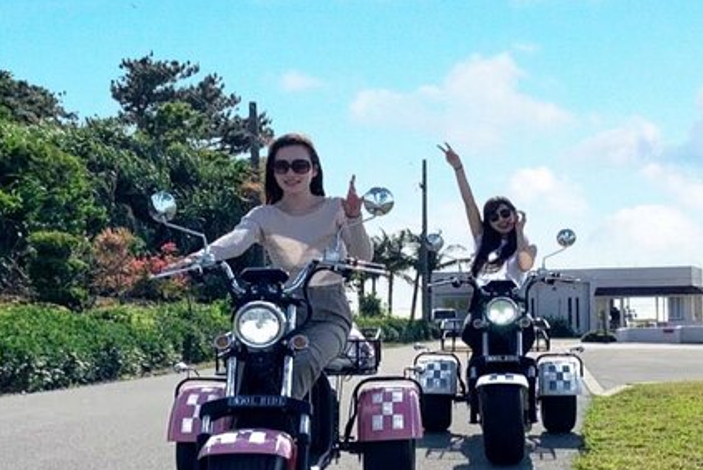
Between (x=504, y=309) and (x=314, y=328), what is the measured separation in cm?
263

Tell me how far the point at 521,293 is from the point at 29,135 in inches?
850

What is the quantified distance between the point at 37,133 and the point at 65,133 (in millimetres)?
3280

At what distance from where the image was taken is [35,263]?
21913 mm

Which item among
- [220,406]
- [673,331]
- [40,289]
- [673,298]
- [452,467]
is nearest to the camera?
[220,406]

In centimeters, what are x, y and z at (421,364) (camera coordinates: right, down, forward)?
(55, 103, 902)

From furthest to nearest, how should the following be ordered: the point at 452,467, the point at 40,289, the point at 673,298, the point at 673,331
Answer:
the point at 673,298 → the point at 673,331 → the point at 40,289 → the point at 452,467

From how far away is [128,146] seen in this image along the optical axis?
35659 mm

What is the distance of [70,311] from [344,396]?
1009 cm

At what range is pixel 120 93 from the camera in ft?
212

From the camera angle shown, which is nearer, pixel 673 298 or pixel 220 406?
pixel 220 406

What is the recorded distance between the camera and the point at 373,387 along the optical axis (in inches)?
236

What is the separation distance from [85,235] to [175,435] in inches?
837

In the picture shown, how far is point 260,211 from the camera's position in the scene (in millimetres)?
5773

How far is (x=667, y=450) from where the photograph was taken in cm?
772

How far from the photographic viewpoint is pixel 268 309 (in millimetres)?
4587

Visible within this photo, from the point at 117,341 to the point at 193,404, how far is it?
11.6 metres

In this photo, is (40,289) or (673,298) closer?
(40,289)

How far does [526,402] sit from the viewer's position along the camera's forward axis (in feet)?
24.2

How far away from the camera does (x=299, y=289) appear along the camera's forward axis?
16.0ft

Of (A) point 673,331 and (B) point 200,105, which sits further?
(B) point 200,105

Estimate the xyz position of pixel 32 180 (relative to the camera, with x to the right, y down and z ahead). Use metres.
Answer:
(-7.00, -1.20, 24.90)

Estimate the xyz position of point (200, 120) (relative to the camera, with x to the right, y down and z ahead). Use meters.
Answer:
(-6.51, -4.93, 49.16)
